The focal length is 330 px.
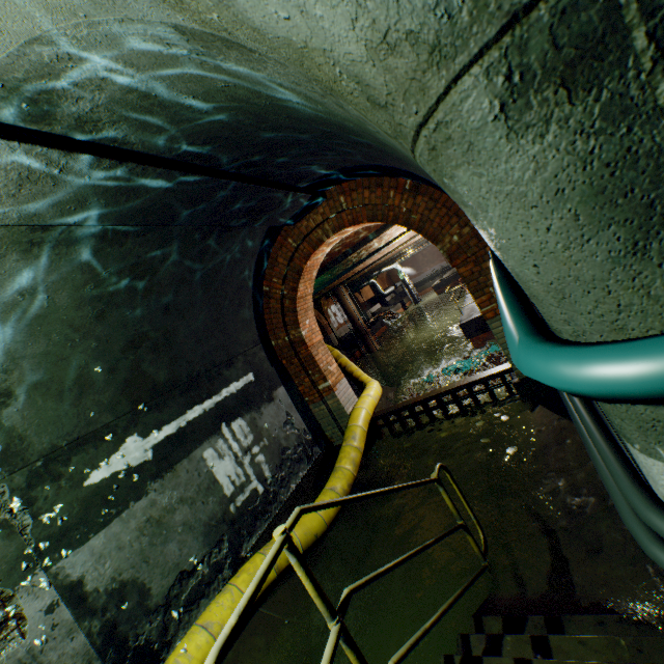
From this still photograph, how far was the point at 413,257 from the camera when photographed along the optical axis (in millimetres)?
49000

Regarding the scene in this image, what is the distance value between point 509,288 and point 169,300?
4.30 m

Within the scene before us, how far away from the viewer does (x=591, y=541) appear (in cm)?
273

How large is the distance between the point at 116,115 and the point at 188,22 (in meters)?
1.47

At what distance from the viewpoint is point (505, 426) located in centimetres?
515

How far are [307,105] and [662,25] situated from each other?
158cm

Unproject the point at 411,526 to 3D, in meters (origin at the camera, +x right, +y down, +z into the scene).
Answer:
(1.07, 2.63, 4.48)

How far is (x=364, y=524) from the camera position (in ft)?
15.9

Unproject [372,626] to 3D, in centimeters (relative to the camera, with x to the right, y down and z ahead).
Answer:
(43, 305, 345)

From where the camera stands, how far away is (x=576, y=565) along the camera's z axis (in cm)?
269

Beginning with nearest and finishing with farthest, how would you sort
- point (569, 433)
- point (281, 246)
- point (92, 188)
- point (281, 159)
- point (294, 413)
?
point (92, 188) < point (281, 159) < point (569, 433) < point (281, 246) < point (294, 413)

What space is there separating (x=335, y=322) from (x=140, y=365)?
1052 inches

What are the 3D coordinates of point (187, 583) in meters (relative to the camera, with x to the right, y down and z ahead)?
(-1.73, 3.00, 3.96)

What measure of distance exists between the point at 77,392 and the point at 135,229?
1.91m

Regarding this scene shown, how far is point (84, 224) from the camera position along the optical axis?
2852mm

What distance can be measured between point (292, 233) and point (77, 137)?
401 centimetres

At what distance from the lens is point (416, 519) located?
14.9ft

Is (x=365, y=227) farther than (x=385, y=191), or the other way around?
(x=365, y=227)

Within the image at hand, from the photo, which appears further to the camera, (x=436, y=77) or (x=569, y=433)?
(x=569, y=433)

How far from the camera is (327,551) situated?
4656 mm

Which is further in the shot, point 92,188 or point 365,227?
point 365,227

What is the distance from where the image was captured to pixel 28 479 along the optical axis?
127 inches

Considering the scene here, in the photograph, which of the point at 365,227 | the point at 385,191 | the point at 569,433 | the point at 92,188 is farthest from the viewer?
the point at 365,227
